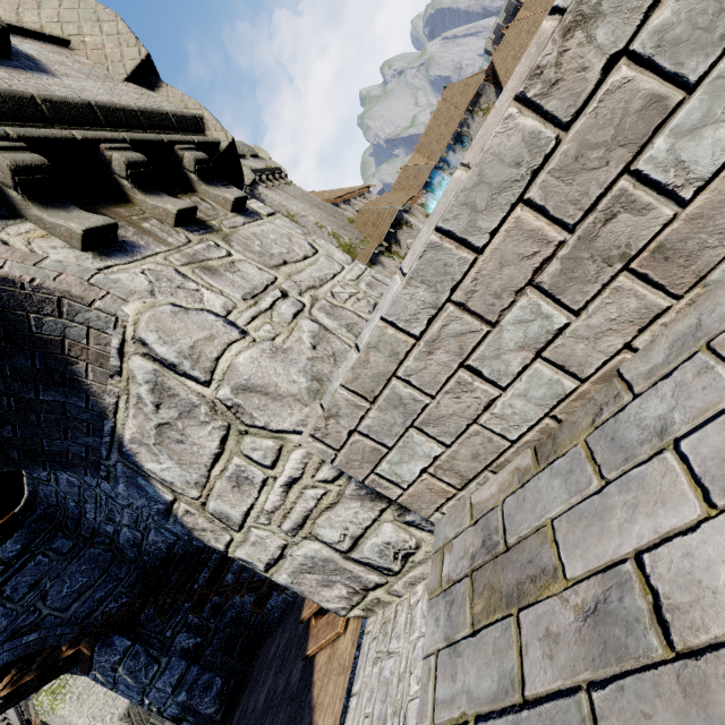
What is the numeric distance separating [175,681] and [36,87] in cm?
922

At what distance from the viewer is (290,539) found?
3191 mm

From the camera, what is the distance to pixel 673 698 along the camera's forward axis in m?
0.82

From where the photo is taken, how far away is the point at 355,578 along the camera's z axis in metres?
3.24

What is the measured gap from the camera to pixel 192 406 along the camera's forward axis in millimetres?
2639

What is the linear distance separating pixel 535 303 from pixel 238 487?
2.63 m

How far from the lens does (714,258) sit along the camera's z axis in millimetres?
1288

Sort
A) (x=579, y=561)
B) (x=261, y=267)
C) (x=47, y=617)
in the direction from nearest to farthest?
(x=579, y=561), (x=261, y=267), (x=47, y=617)

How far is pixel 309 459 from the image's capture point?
261 cm

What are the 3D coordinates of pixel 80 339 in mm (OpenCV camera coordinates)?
(-1951, -161, 2512)

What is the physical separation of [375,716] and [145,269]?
12.4ft

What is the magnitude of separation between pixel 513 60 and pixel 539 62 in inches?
1785

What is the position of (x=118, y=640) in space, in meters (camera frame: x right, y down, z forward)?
(-4.64, 5.28, 6.89)

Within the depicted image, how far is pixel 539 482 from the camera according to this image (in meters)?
1.63

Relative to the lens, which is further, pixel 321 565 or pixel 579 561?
pixel 321 565

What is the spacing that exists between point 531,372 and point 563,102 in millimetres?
1023

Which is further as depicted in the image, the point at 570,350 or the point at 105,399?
the point at 105,399

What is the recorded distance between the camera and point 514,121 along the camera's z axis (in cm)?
124

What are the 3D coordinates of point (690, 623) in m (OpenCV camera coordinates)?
(0.79, 0.63, 0.88)

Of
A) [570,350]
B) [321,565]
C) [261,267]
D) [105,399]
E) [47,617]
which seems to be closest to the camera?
[570,350]

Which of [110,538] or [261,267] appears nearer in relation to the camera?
[261,267]

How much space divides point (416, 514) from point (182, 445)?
190cm

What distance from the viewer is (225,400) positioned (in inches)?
99.3
